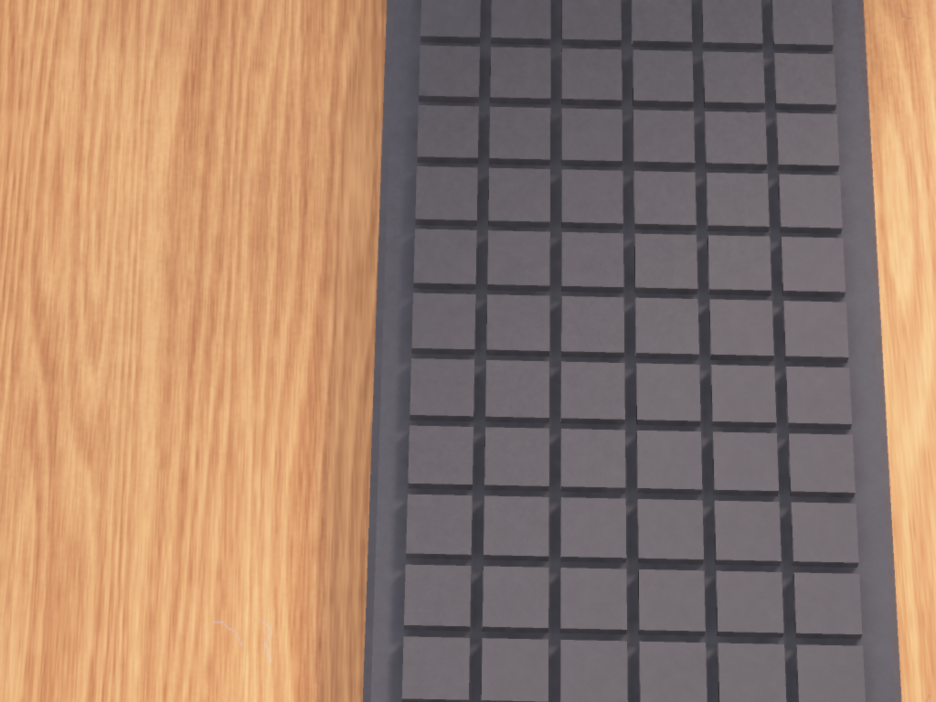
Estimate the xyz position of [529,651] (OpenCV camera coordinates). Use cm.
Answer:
(1.5, 7.2, 73.2)

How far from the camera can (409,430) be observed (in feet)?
2.493

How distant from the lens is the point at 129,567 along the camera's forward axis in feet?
2.492

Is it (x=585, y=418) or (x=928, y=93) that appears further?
(x=928, y=93)

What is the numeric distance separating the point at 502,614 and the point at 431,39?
0.169 meters

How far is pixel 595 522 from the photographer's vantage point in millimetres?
749

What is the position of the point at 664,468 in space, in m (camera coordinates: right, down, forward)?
(0.049, 0.029, 0.756)

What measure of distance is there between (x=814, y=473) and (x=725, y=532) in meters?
0.028

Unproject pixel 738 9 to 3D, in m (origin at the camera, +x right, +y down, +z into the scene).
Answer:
(0.073, -0.092, 0.821)

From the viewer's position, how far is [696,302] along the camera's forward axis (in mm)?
778

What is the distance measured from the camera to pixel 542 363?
76.9 cm

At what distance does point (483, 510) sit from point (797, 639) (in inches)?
3.28

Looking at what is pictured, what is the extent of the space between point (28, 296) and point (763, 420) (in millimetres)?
195

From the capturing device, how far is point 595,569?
74.3 centimetres

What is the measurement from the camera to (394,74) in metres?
0.813

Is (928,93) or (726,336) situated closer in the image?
(726,336)

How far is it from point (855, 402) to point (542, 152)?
106 mm

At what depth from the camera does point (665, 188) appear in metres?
0.794

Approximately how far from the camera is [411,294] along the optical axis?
2.564 feet

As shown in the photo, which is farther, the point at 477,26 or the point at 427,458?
the point at 477,26

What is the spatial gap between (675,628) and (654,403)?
0.061m
